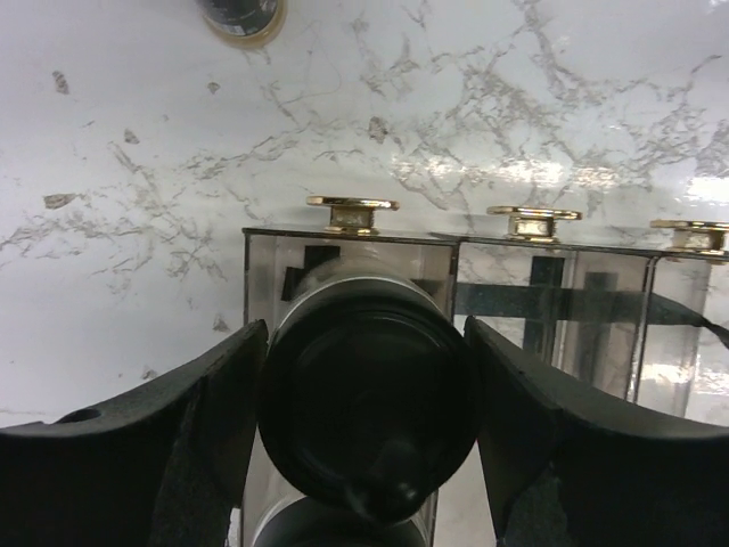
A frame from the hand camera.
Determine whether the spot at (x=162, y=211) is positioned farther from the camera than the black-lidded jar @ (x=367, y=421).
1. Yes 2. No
1
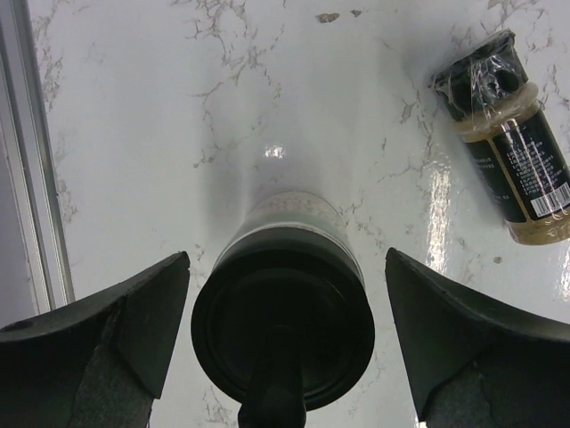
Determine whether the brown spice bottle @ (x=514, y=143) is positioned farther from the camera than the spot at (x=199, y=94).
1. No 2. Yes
1
